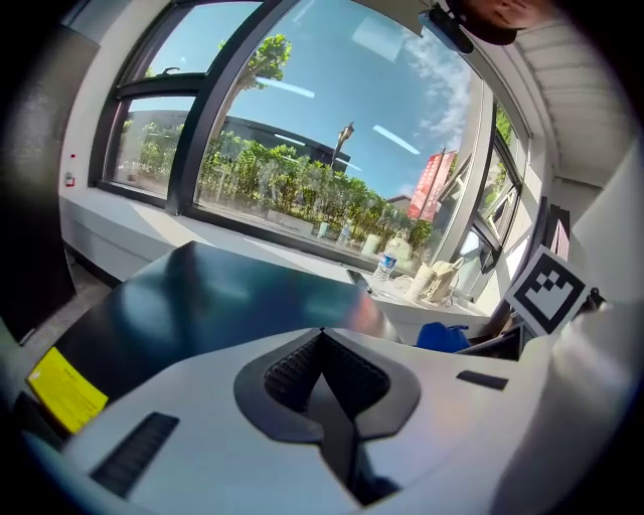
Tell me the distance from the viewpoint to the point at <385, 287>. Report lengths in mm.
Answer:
746 mm.
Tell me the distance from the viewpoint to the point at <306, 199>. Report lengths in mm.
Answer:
786 mm.
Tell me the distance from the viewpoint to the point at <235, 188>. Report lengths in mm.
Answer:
688 mm.
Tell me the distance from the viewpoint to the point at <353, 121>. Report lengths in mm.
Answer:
659 mm.
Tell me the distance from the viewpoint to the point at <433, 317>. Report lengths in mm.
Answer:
706 mm.
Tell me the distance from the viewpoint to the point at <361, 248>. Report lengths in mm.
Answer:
967 mm.
